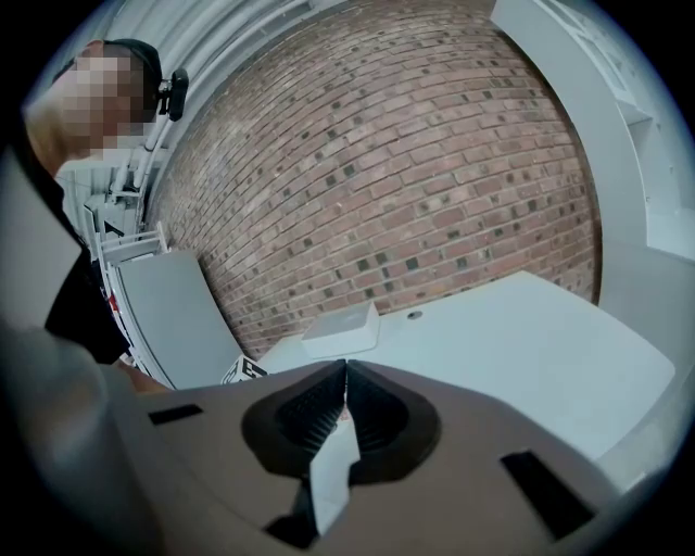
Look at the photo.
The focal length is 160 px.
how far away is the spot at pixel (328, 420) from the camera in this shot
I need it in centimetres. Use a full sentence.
Seen from the camera, the spot at pixel (328, 420) lies at a depth of 8.4 cm.
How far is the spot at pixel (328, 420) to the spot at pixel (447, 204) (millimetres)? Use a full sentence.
A string stretched from the spot at pixel (328, 420) to the spot at pixel (447, 204) would measure 640 mm.
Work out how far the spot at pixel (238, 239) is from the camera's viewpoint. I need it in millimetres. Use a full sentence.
From where the picture was taken, the spot at pixel (238, 239) is about 767 mm away.
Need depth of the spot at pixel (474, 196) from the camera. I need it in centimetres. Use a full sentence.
From the lens, the spot at pixel (474, 196) is about 45.3 cm away.
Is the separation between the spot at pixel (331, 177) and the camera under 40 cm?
no
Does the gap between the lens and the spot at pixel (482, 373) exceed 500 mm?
no
